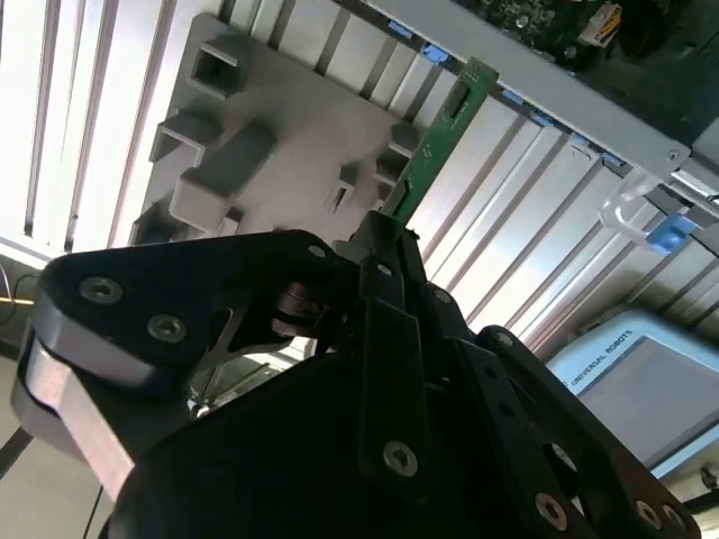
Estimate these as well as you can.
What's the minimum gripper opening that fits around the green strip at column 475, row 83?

Approximately 1.2 centimetres.

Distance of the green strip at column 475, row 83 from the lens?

That's 14.8 centimetres.

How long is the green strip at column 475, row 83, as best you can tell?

About 5.9 centimetres.

